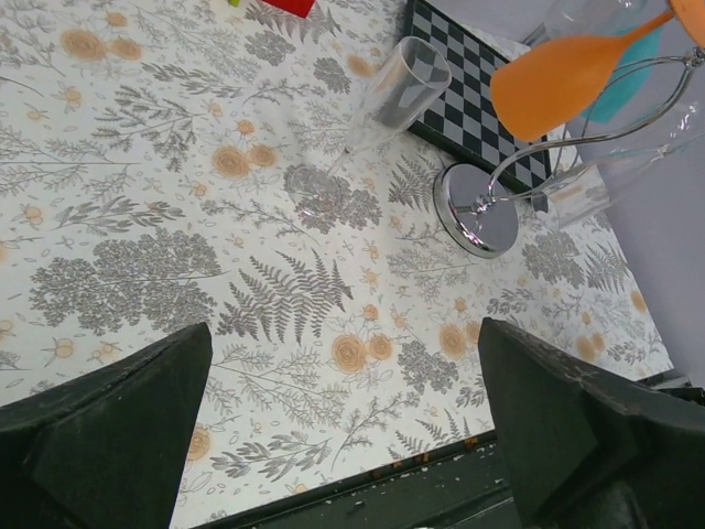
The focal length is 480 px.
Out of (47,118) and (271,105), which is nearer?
(47,118)

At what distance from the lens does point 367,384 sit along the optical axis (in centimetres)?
48.4

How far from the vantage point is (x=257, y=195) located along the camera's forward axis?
1.665ft

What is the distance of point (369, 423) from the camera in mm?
468

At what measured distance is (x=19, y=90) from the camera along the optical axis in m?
0.422

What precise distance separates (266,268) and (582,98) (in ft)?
1.129

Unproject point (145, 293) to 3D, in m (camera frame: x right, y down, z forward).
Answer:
(-0.179, 0.025, 0.408)

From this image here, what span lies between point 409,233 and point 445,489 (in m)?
0.298

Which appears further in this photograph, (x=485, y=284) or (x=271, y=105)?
(x=485, y=284)

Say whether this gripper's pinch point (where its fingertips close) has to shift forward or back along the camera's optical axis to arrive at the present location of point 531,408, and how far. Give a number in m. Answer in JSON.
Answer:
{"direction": "back", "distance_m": 0.044}

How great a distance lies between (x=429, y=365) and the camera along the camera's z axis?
0.535 meters

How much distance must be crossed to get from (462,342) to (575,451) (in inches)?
19.76

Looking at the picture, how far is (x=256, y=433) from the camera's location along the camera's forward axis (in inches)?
16.07

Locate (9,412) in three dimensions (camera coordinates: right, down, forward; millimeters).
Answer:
(-57, 25, 78)

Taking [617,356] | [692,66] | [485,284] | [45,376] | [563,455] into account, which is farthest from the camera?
[617,356]

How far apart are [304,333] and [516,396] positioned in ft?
1.206

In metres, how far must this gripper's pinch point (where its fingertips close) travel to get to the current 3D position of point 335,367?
0.335

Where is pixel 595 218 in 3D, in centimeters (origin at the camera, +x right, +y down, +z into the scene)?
(44.6, -8.4, 86.5)

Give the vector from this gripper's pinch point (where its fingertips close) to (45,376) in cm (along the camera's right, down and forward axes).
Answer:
(-22.6, 6.3, 19.9)

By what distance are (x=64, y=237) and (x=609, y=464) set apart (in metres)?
0.429

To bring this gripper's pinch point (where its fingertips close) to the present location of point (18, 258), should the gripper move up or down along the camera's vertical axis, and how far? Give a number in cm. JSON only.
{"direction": "up", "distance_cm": 2.5}

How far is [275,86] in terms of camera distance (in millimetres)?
586

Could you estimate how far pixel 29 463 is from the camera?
0.065 meters

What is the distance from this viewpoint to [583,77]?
432mm

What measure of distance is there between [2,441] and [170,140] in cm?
46.7

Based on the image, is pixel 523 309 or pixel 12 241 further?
pixel 523 309

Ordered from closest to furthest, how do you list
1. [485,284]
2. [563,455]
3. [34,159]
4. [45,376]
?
1. [563,455]
2. [45,376]
3. [34,159]
4. [485,284]
